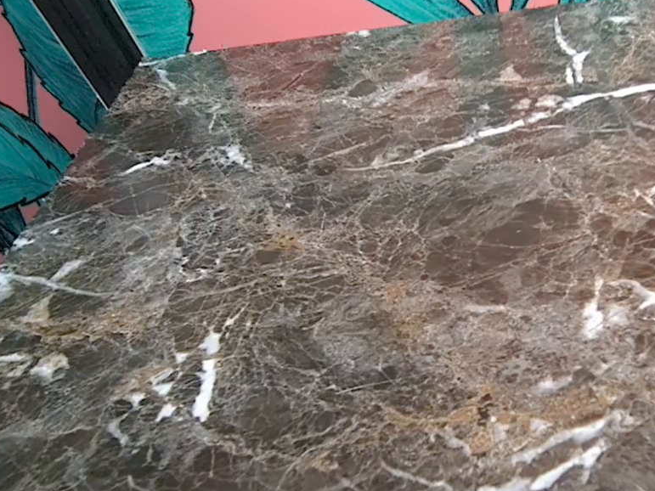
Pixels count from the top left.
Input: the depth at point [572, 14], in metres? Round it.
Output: 0.34m.
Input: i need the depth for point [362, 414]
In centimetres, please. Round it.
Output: 20cm.
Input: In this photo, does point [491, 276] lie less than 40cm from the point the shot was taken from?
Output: Yes.
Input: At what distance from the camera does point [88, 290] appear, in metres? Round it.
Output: 0.30m.
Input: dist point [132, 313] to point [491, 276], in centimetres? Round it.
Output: 16cm.
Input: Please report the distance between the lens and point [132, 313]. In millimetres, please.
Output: 282mm.
